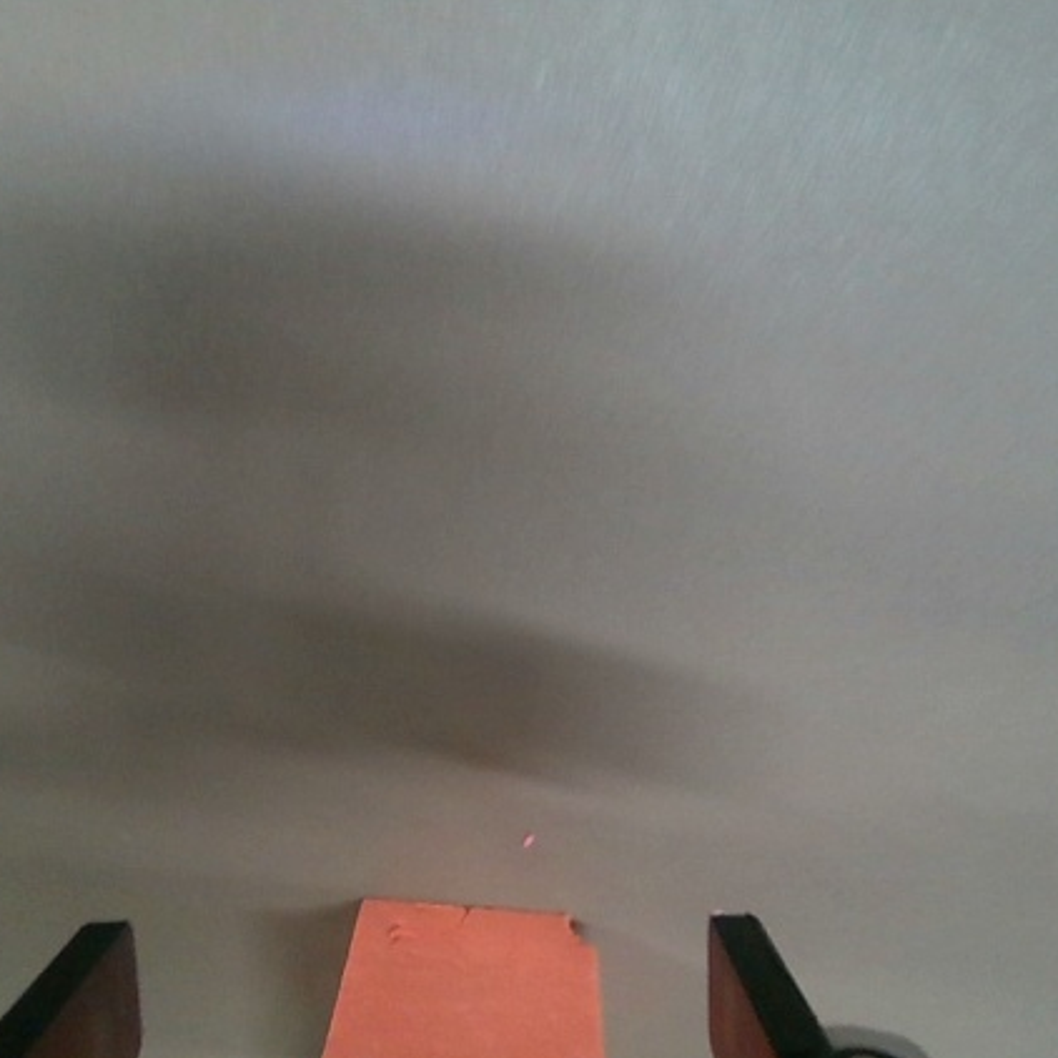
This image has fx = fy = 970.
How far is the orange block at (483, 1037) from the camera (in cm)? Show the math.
Physical span ≈ 5.8 cm
Edges: (329, 1037), (600, 1037)
Span in the image = 600 - 329 = 271 px
Distance from the camera = focal length × physical span / span in the image = 970 × 5.8 / 271 = 20.8 cm
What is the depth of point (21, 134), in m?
0.176
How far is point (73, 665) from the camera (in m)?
0.218
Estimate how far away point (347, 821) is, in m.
0.232
